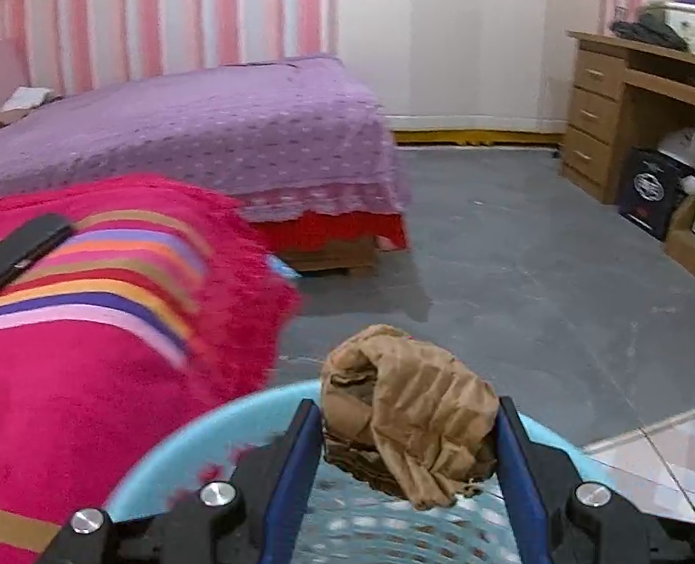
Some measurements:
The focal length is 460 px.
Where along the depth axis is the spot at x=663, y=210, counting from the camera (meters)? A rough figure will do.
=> 1.43m
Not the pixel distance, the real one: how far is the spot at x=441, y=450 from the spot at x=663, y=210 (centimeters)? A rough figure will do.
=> 180cm
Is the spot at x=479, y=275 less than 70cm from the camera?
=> no
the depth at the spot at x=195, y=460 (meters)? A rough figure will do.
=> 0.22m
